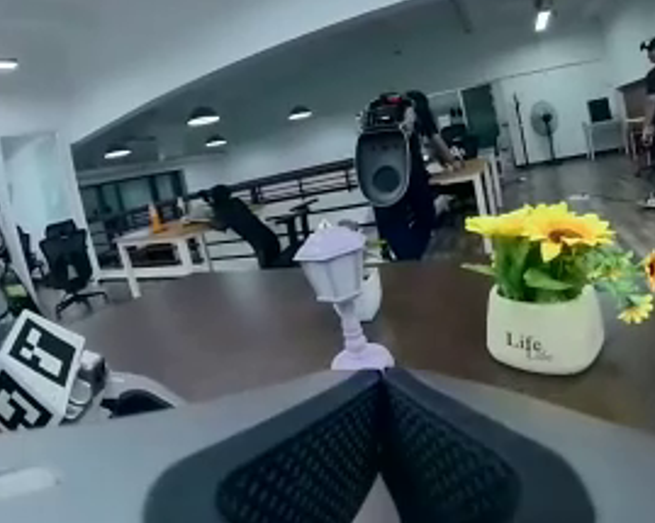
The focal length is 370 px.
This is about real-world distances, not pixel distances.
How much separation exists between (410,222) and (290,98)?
3.37 metres

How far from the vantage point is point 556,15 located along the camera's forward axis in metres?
3.52

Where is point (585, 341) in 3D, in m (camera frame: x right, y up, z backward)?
(0.254, -0.091, -0.317)

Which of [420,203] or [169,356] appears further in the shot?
[420,203]

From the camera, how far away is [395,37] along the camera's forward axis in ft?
14.52

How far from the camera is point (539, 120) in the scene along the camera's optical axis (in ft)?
13.83

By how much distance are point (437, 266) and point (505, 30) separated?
4.83 m

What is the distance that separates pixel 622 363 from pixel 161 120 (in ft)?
18.80

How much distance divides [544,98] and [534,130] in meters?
0.47

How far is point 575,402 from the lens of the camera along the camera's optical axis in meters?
0.29

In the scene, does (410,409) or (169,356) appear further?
(169,356)

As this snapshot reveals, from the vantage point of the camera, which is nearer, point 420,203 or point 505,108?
point 420,203

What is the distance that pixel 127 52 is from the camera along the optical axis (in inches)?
142.23

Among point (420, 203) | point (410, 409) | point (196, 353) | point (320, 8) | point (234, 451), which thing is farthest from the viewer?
point (320, 8)

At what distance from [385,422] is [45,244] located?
4.49 m

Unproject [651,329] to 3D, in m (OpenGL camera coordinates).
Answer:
(0.365, -0.097, -0.331)

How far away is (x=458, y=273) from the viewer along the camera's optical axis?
26.96 inches

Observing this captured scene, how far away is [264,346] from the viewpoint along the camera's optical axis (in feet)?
1.99

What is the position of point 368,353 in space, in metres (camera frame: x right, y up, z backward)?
(0.048, -0.112, -0.444)

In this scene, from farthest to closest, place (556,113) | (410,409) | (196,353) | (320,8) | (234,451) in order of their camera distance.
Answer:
(556,113) → (320,8) → (196,353) → (410,409) → (234,451)

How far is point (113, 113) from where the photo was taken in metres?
4.05

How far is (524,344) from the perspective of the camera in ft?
1.15

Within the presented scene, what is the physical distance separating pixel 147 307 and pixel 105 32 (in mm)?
4473
